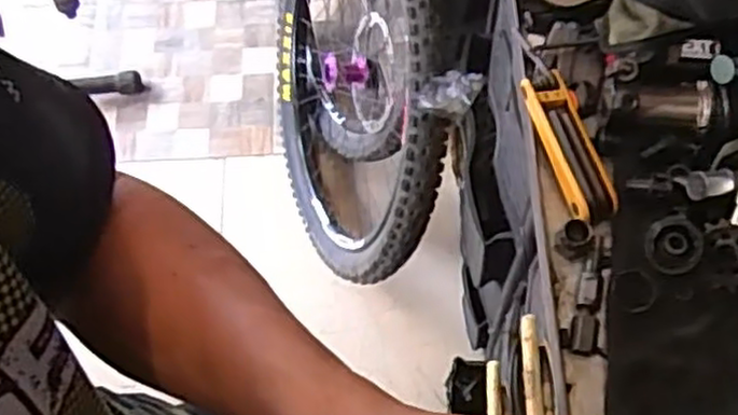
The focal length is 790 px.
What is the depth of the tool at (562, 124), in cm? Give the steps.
Edge pixels: (526, 44), (603, 221)
Real size parallel to the image plane ≈ 16.2 cm
Size in pixels = √((603 − 526)² + (221 − 44)²) = 193 px
Depth = focal length × real size / size in pixels = 790 × 16.2 / 193 = 66.3 cm
